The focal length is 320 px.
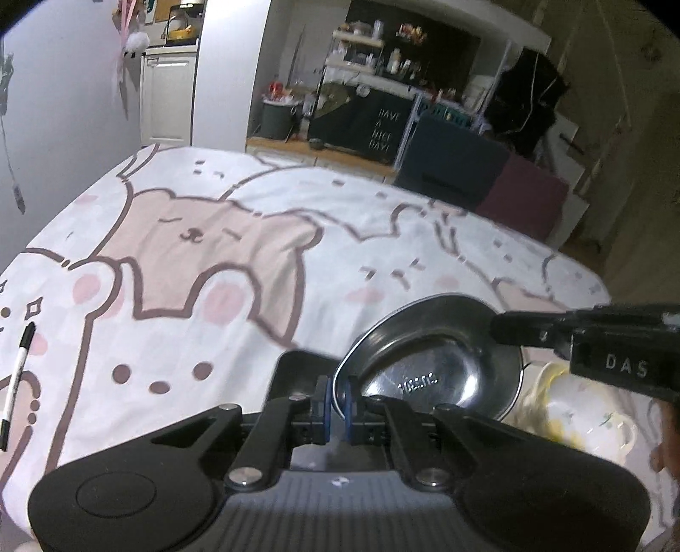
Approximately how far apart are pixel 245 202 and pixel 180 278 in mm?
191

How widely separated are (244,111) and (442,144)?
142.5 cm

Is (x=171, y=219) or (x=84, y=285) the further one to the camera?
(x=171, y=219)

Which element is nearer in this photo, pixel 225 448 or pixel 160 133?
pixel 225 448

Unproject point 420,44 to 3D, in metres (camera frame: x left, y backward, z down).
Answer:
(-0.521, -1.446, -1.699)

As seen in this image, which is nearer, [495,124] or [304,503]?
[304,503]

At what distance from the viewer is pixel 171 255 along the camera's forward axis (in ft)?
1.181

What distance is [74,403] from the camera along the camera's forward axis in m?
0.210

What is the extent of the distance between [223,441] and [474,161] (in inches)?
51.45

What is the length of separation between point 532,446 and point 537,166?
2223 millimetres

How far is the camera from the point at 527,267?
0.569 meters

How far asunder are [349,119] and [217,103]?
0.917m

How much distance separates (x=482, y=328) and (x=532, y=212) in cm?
220.3

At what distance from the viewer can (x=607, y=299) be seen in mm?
619

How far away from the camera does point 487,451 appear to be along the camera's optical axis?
6.5 centimetres

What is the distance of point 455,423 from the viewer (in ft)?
0.277

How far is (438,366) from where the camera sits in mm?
191

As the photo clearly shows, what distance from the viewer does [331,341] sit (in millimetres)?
337

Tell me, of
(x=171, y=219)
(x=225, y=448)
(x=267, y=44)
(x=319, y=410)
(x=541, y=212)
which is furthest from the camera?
(x=541, y=212)

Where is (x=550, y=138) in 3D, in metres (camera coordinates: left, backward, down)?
(-1.457, -1.590, -1.190)

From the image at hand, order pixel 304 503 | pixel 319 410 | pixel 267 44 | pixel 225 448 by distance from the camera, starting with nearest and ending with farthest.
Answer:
pixel 304 503 < pixel 225 448 < pixel 319 410 < pixel 267 44

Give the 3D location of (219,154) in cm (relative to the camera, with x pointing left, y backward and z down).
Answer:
(25.3, -57.8, -33.0)

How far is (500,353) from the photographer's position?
0.193m
